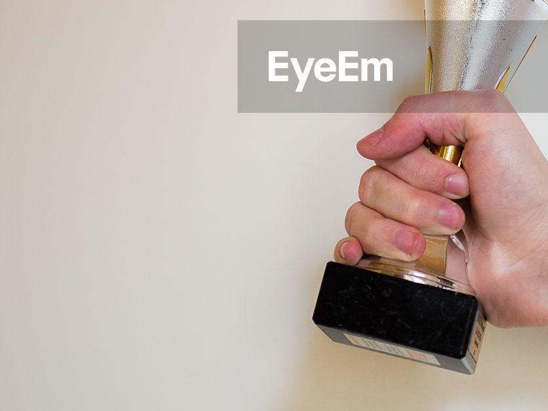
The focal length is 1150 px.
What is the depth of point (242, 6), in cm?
72.6
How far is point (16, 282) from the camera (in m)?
0.733
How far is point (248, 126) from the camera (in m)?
0.708
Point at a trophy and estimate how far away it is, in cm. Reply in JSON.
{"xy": [481, 21], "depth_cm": 56.7}
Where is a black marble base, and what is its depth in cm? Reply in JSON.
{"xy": [400, 317], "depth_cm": 53.0}
